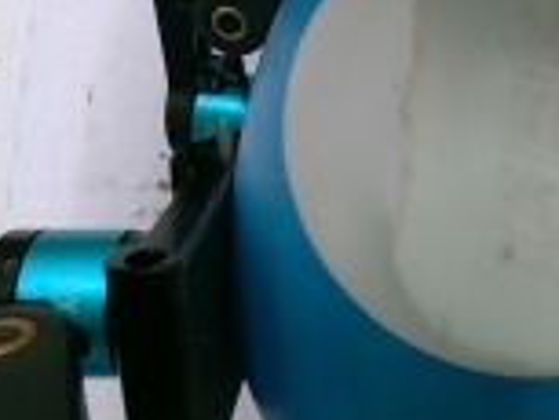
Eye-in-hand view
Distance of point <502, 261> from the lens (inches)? approximately 2.6 inches
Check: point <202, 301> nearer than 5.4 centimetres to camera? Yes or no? no
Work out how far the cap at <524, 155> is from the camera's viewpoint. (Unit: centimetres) approximately 6.5 centimetres
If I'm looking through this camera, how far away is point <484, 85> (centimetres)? approximately 6.5 centimetres
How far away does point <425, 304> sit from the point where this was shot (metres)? approximately 0.067 metres
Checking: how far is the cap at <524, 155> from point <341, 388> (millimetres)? approximately 35 millimetres
